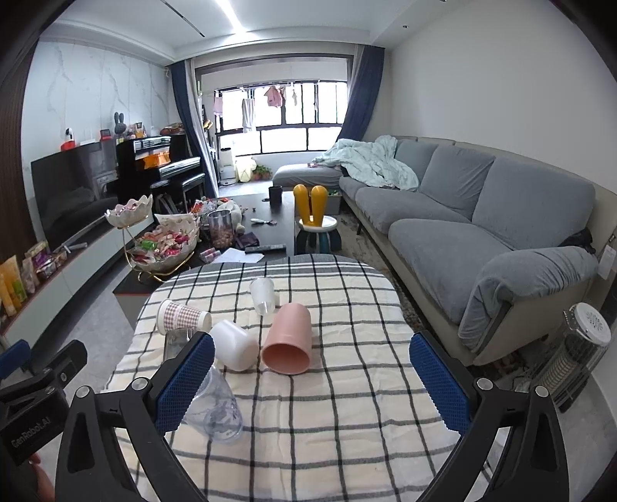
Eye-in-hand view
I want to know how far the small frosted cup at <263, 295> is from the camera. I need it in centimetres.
44.9cm
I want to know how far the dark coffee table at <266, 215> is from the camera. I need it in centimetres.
128.3cm
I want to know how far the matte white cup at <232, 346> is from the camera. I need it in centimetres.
31.6cm
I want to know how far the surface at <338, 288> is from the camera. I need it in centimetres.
52.1cm
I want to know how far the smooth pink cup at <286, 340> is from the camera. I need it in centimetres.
30.7cm
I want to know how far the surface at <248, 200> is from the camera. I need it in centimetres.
160.3cm
